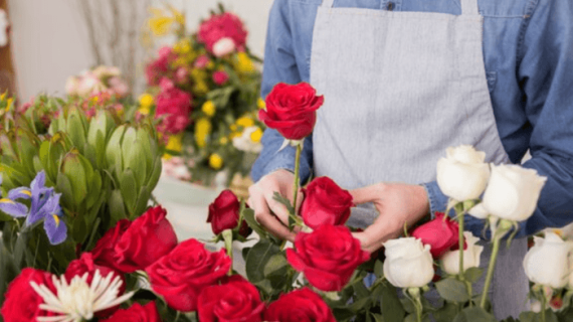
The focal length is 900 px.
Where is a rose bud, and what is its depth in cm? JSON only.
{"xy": [292, 110], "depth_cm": 86.3}
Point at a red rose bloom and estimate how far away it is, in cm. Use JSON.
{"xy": [187, 274], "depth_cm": 76.1}
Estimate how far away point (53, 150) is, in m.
0.966
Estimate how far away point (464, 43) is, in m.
1.228
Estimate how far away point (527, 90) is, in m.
1.210
